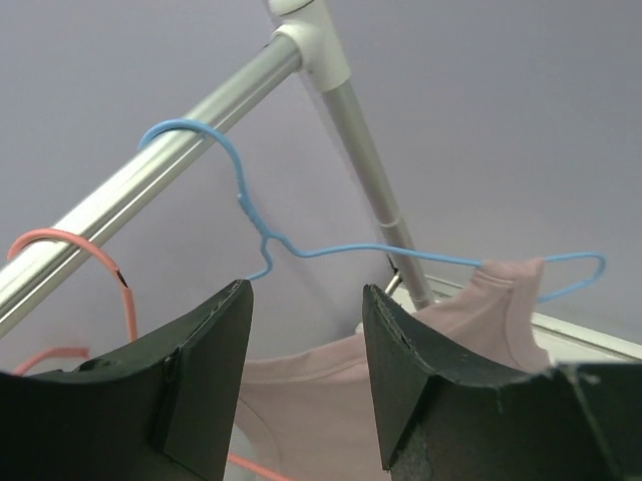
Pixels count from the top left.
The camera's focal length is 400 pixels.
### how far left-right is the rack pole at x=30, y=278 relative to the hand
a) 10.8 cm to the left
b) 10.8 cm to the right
a

